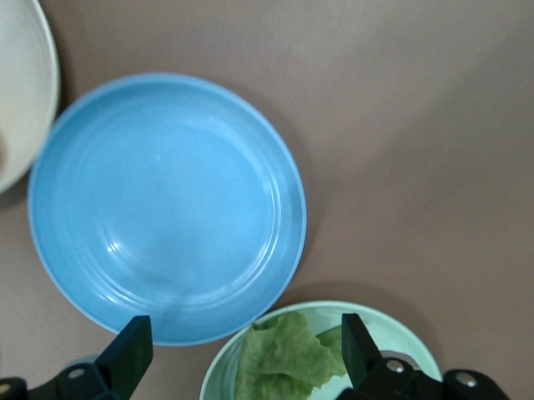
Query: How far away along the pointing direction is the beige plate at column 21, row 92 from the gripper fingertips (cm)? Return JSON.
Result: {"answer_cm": 8.2}
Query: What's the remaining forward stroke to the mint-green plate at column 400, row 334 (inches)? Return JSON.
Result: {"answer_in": 2.9}
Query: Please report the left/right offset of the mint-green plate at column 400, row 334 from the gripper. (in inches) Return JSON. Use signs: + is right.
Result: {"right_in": 4.4}
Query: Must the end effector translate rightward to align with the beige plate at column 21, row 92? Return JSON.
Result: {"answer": false}
